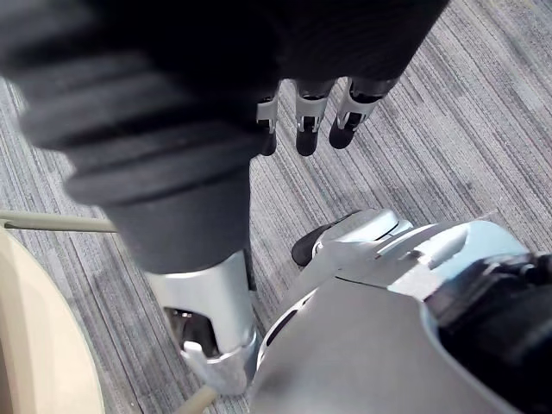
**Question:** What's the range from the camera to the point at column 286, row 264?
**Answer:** 591 mm

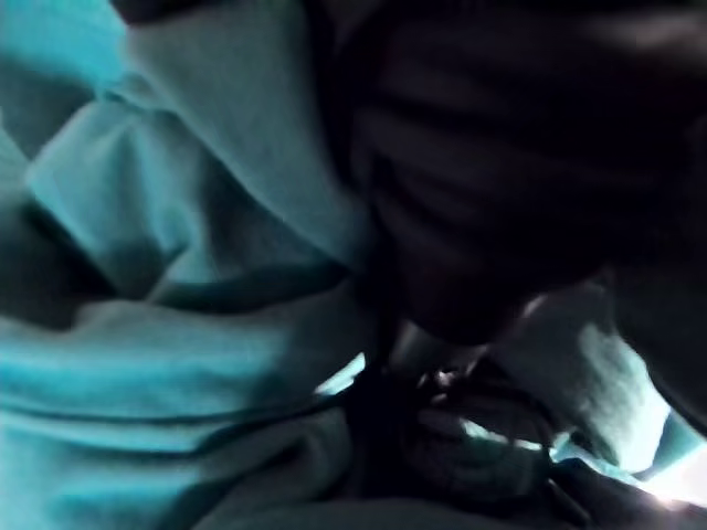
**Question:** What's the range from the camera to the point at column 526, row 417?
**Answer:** 78 mm

